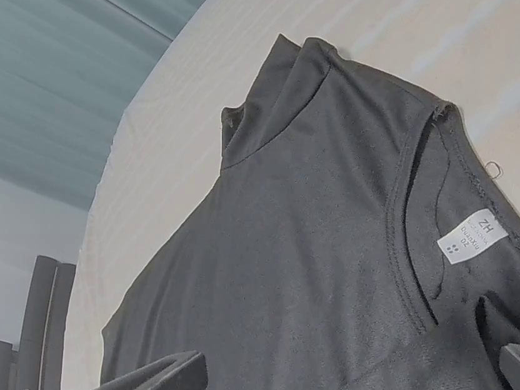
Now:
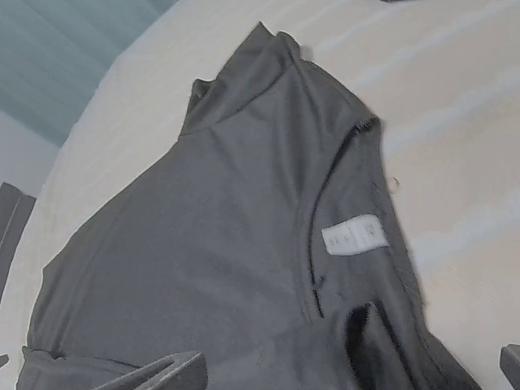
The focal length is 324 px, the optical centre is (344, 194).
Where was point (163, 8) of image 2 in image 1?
[161, 52]
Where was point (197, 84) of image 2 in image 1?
[226, 113]
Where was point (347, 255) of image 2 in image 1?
[468, 259]
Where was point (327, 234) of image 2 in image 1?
[442, 242]
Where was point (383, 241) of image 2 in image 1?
[503, 233]
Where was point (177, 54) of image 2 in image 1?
[190, 91]
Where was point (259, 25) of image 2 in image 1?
[280, 38]
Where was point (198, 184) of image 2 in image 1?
[258, 215]
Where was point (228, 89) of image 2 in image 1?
[263, 111]
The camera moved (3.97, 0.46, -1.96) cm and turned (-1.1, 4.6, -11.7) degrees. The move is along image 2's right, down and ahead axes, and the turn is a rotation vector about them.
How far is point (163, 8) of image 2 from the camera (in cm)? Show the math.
In image 1: (161, 52)
Lens distortion: too large to triangulate
Depth by eye: about 133.0 cm
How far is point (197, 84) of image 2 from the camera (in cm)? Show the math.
In image 1: (226, 113)
Lens distortion: too large to triangulate
Depth by eye: about 37.7 cm
